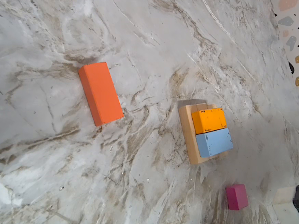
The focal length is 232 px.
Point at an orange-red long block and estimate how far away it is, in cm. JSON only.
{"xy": [100, 93], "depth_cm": 24.2}
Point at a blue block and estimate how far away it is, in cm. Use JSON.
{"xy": [213, 142], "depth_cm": 31.3}
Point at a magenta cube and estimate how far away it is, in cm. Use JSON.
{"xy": [237, 197], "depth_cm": 34.1}
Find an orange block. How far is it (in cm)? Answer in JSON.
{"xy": [208, 119], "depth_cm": 31.8}
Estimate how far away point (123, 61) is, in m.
0.29
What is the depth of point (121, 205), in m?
0.24
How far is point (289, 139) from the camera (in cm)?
54.4
